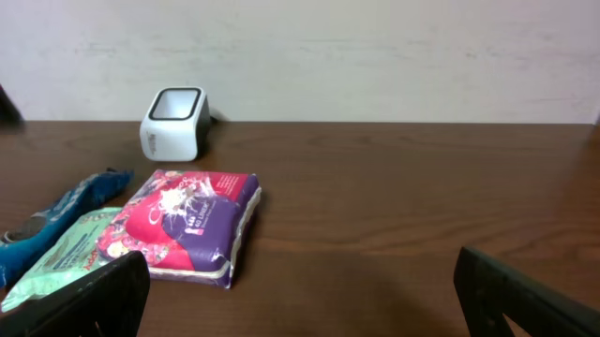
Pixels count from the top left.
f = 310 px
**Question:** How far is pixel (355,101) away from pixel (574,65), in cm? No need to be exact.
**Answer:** 38

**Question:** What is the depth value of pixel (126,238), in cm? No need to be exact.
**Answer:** 26

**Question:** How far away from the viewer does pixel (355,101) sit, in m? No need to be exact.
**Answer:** 0.58

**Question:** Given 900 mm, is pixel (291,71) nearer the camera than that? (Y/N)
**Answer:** Y

